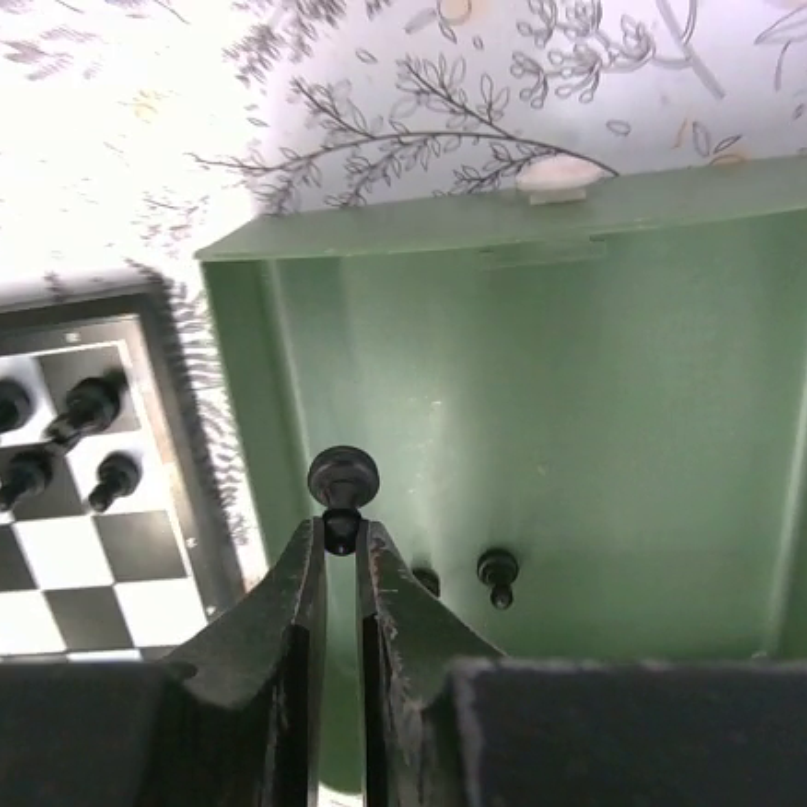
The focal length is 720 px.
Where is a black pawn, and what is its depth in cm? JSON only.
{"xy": [120, 474], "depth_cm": 25.3}
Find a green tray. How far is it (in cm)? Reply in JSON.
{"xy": [653, 385], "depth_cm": 24.1}
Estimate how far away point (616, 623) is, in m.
0.284
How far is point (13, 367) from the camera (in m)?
0.244
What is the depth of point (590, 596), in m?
0.280
